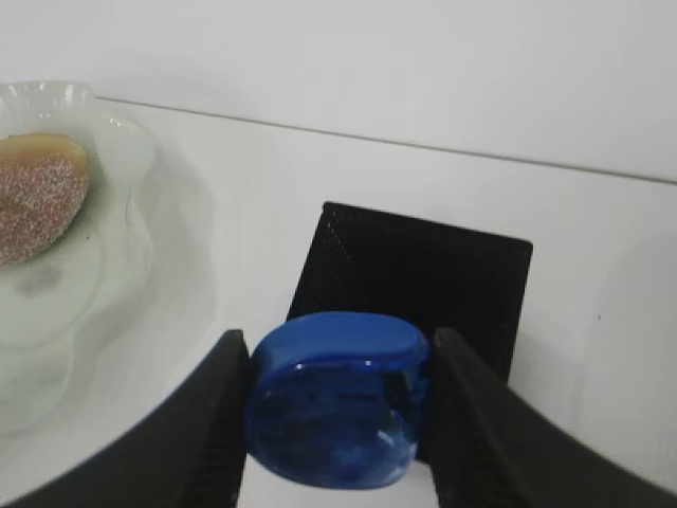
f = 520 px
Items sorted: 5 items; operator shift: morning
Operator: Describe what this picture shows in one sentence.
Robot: A glossy blue rounded object sits between two dark gripper fingers in front of a black square on a white surface, with a wavy-edged white dish holding a brown, bread-like item at the left.
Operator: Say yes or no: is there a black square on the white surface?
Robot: Yes, there is.
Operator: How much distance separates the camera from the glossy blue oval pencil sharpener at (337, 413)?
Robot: Close to 9.8 centimetres.
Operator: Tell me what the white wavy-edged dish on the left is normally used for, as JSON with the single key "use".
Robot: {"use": "holding or serving food"}
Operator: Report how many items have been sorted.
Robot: 5 items
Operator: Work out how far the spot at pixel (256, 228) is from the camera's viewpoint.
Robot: Around 31.6 centimetres.
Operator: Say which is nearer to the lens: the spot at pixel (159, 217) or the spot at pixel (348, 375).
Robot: The spot at pixel (348, 375) is the nearer one.
